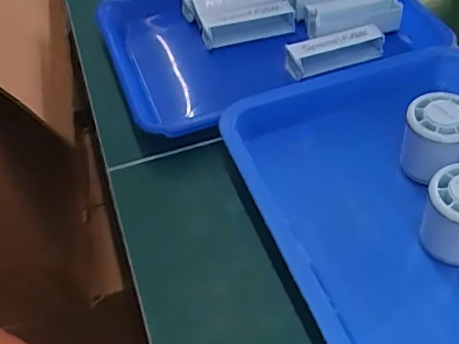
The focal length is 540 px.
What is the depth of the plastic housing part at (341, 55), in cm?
56.3
